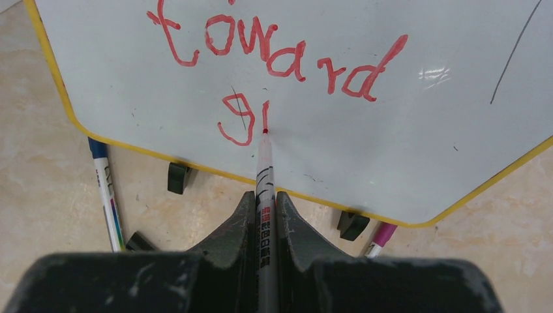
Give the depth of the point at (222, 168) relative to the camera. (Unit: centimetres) 21.7
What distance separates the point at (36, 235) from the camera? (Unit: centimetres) 23.9
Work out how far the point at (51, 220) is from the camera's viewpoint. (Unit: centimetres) 24.0
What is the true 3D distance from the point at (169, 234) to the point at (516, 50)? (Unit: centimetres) 26.5
